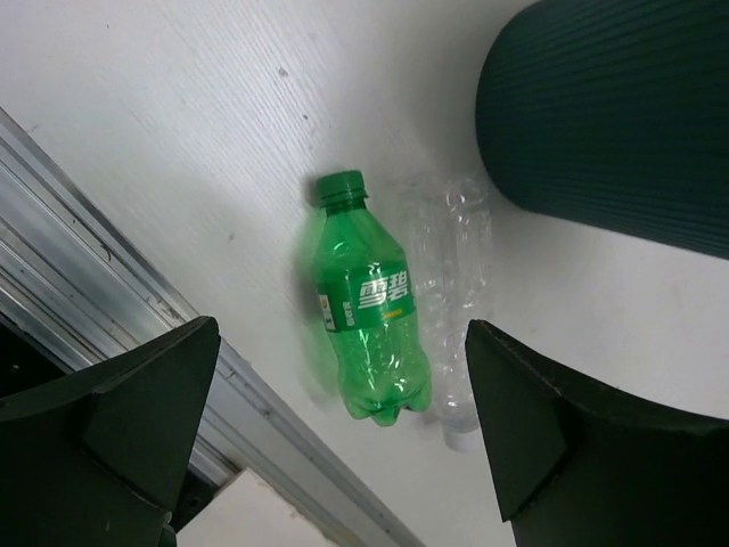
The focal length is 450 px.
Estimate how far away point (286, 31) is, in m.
0.263
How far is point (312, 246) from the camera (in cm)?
30.1
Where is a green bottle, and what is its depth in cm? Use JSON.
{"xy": [360, 267], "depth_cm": 26.7}
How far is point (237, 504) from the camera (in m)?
0.317
